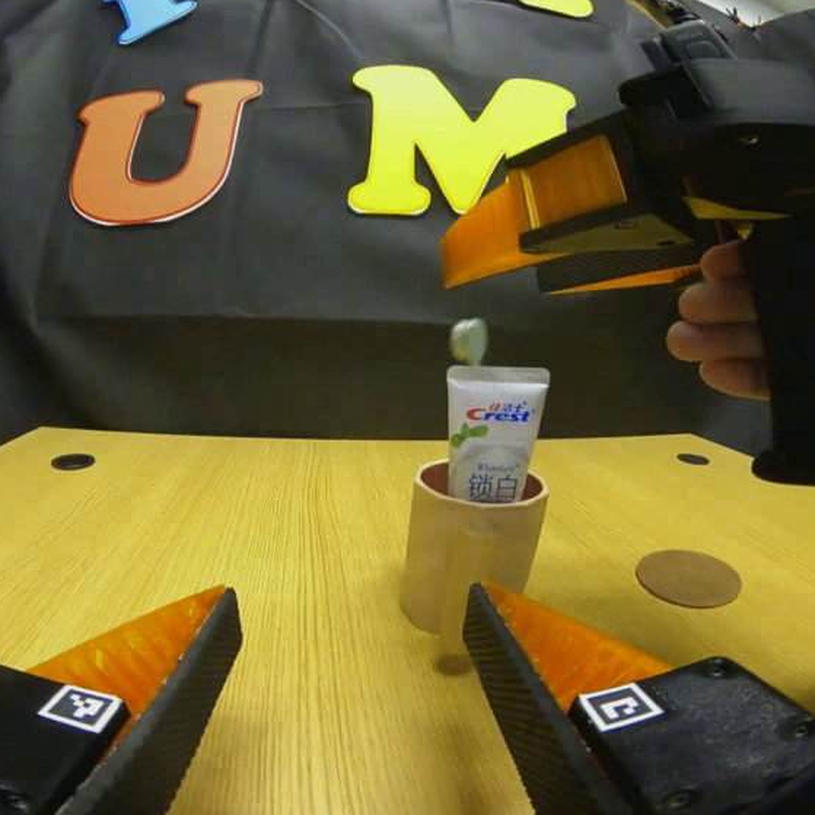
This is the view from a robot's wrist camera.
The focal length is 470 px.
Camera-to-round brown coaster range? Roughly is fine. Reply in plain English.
10 inches, roughly.
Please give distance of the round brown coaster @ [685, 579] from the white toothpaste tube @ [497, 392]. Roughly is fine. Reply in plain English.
Just about 10 inches.
